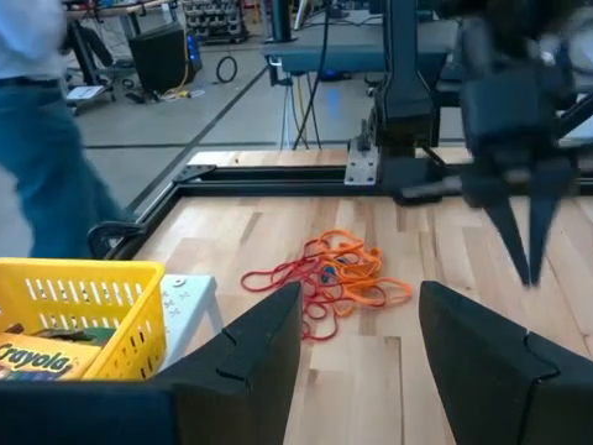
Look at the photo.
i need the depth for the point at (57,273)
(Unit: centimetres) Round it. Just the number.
24
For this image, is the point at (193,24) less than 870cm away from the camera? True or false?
true
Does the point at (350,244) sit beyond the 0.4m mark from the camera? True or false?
true
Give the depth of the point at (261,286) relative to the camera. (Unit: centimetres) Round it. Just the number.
49
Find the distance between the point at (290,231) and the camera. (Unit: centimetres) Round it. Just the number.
58
